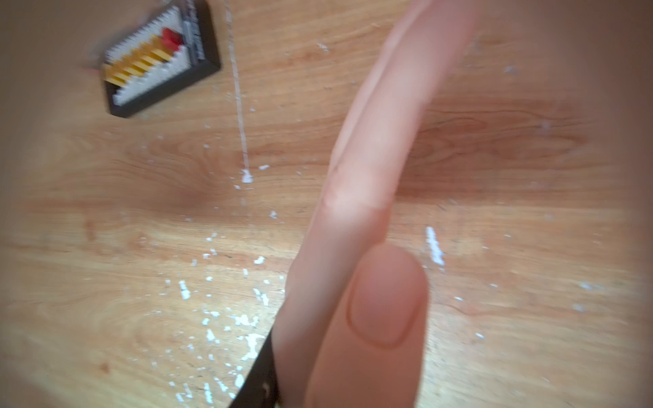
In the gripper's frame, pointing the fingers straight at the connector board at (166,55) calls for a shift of 15.6 cm to the left and 10.5 cm up.
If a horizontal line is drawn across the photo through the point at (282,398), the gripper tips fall above it.
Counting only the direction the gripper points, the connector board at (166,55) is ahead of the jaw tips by 20.1 cm.
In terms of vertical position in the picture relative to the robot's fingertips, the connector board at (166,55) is further up.
